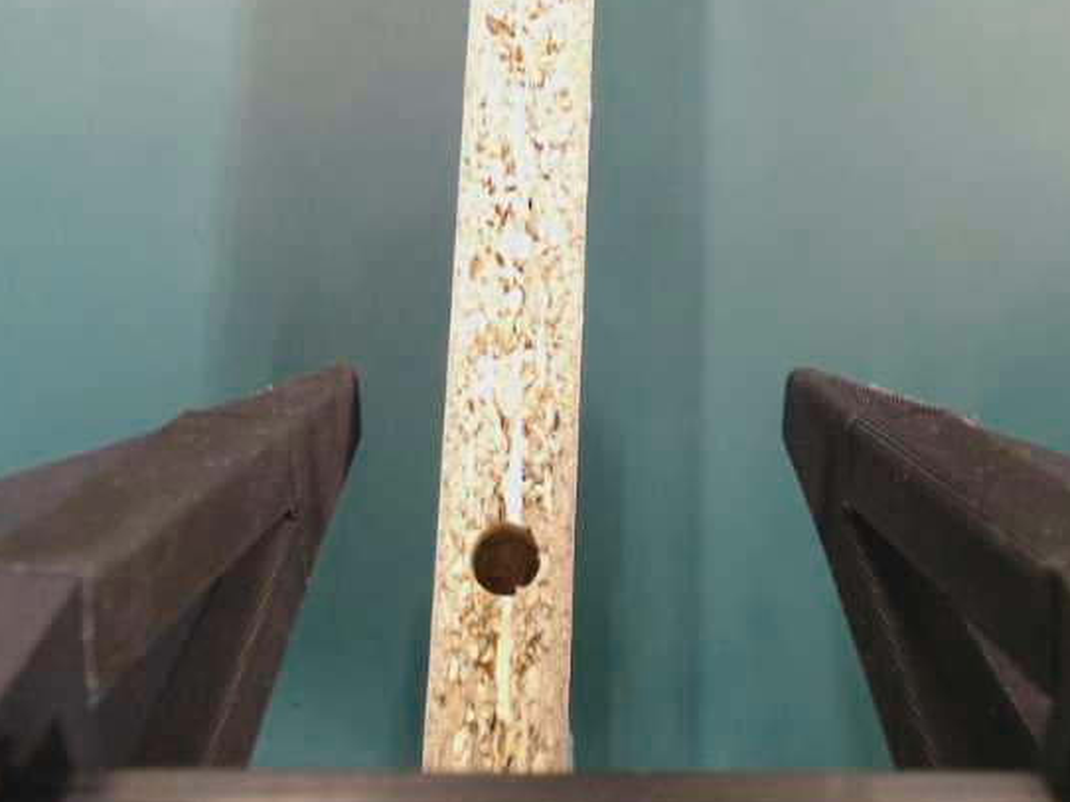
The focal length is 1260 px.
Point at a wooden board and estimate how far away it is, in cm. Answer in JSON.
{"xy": [520, 277], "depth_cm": 14.1}
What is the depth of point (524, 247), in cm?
14.1
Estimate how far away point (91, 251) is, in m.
0.193
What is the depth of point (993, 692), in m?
0.124
